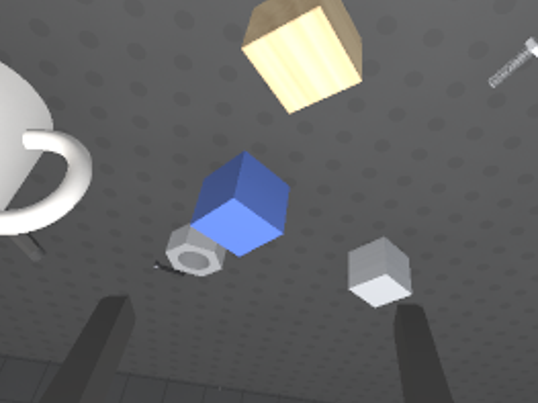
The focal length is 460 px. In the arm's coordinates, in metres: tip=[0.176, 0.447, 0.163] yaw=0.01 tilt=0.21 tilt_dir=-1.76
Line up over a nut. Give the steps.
Nut: pixel (193, 260)
Spot straight below the gripper: (298, 81)
Error right in the picture ≈ -0.072 m
Error up in the picture ≈ -0.157 m
Picture right, in the arm's axes = (cos(yaw), sin(yaw)) = (cos(0.01), sin(0.01)) = (1.000, 0.010)
Picture up, in the arm's axes = (-sin(yaw), cos(yaw)) = (-0.010, 1.000)
Move = error right * picture right + error up * picture up = -0.072 * (1.000, 0.010) + (-0.157) * (-0.010, 1.000) = (-0.070, -0.158) m
New position = tip + move = (0.176, 0.447) + (-0.070, -0.158) = (0.106, 0.289) m
Length of the move = sqrt((-0.070)^2 + (-0.158)^2) = 0.173 m
Lined up before moving (within 0.02 m)? 0.173 >= 0.02, so no
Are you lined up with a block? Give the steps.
Block: pixel (305, 43)
Spot straight below the gripper: (298, 81)
Error right in the picture ≈ 0.002 m
Error up in the picture ≈ 0.015 m
Picture right, in the arm's axes = (cos(yaw), sin(yaw)) = (cos(0.01), sin(0.01)) = (1.000, 0.010)
Picture up, in the arm's axes = (-sin(yaw), cos(yaw)) = (-0.010, 1.000)
Move = error right * picture right + error up * picture up = 0.002 * (1.000, 0.010) + 0.015 * (-0.010, 1.000) = (0.002, 0.015) m
New position = tip + move = (0.176, 0.447) + (0.002, 0.015) = (0.178, 0.462) m
Length of the move = sqrt(0.002^2 + 0.015^2) = 0.015 m
Lined up (within 0.02 m)? 0.015 < 0.02, so yes
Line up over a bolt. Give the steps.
Bolt: pixel (518, 60)
Spot straight below the gripper: (298, 81)
Error right in the picture ≈ 0.089 m
Error up in the picture ≈ -0.001 m
Picture right, in the arm's axes = (cos(yaw), sin(yaw)) = (cos(0.01), sin(0.01)) = (1.000, 0.010)
Picture up, in the arm's axes = (-sin(yaw), cos(yaw)) = (-0.010, 1.000)
Move = error right * picture right + error up * picture up = 0.089 * (1.000, 0.010) + (-0.001) * (-0.010, 1.000) = (0.089, 0.000) m
New position = tip + move = (0.176, 0.447) + (0.089, 0.000) = (0.265, 0.447) m
Length of the move = sqrt(0.089^2 + 0.000^2) = 0.089 m
Lined up before moving (within 0.02 m)? 0.089 >= 0.02, so no
